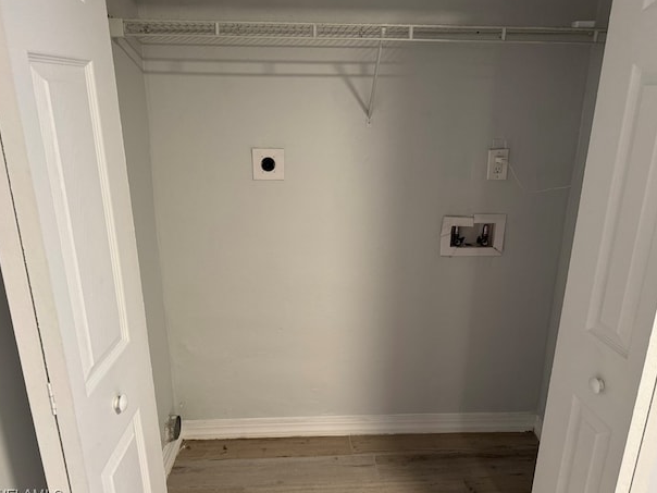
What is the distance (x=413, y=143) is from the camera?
1872mm

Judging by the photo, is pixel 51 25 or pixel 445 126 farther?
pixel 445 126

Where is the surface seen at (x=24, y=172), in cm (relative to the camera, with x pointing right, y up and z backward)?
(-46, 11, -71)

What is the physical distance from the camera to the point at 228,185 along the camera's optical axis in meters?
1.89

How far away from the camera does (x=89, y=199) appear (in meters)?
0.94

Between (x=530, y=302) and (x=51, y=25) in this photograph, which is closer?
(x=51, y=25)

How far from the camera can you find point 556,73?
1831 millimetres

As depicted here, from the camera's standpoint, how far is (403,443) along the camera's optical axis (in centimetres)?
221

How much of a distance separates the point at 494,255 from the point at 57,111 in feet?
5.63

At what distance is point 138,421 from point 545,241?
5.63ft

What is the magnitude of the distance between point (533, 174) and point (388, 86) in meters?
0.70

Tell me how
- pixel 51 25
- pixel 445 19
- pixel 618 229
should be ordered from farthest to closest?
pixel 445 19, pixel 618 229, pixel 51 25

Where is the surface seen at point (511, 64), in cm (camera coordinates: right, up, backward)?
(71, 70, -181)

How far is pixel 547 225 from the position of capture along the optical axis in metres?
2.00

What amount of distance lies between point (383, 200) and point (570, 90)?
2.78ft

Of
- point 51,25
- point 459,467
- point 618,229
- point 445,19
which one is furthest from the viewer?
point 459,467

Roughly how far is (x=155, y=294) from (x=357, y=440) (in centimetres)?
117

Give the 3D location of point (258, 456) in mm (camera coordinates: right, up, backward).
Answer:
(-320, -957, -2123)

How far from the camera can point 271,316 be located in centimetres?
208

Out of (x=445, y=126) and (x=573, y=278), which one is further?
(x=445, y=126)

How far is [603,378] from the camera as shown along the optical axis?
1054 millimetres

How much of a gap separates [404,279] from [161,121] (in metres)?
1.18

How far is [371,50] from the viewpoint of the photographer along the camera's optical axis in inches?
69.7
